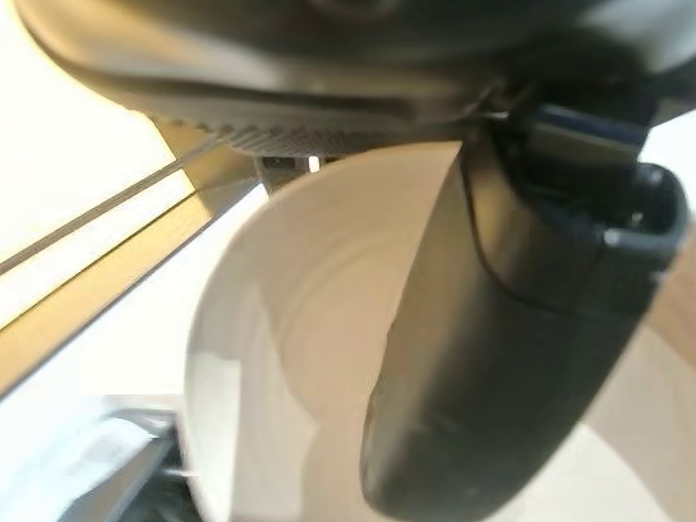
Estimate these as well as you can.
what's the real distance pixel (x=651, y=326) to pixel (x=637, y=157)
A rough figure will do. 0.09 meters
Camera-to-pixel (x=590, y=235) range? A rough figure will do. 0.04 meters
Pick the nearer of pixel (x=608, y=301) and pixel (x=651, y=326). pixel (x=608, y=301)
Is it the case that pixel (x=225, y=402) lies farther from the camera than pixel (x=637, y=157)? yes
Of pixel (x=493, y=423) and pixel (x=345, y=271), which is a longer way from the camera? pixel (x=345, y=271)
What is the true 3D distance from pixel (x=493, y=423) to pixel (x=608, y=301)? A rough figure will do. 0.03 meters
